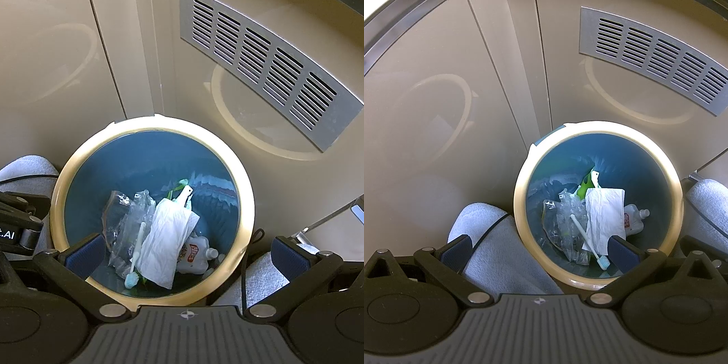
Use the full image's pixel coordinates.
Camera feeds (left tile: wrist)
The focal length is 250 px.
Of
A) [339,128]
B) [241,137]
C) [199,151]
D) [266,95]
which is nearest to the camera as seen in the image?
[339,128]

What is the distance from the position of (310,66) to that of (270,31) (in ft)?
0.159

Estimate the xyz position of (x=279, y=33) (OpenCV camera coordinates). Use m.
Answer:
(0.085, -0.131, 0.187)

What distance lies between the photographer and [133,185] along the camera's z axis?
521 millimetres

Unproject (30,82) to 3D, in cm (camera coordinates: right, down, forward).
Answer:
(-22.4, -14.4, 30.8)

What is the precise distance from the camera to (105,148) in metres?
0.402

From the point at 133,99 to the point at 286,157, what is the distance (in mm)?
335

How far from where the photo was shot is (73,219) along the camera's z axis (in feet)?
1.260

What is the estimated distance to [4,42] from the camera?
0.754ft

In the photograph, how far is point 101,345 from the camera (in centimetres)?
4.5

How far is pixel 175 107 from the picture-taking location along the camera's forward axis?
1.549 ft

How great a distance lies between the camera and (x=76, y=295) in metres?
0.063

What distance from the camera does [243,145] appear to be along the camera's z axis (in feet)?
1.221

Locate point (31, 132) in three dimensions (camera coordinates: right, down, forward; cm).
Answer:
(-26.1, -8.3, 38.2)

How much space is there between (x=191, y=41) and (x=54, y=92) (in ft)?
0.750

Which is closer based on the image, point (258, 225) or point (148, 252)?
point (148, 252)

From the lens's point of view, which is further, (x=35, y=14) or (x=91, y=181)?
(x=91, y=181)

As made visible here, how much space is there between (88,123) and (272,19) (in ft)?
1.258

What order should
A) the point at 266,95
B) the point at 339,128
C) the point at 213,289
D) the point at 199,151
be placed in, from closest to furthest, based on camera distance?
the point at 339,128 → the point at 266,95 → the point at 213,289 → the point at 199,151

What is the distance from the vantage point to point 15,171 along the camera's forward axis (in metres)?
0.323

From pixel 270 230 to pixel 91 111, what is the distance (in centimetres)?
41.9

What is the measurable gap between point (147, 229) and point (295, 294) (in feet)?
1.491
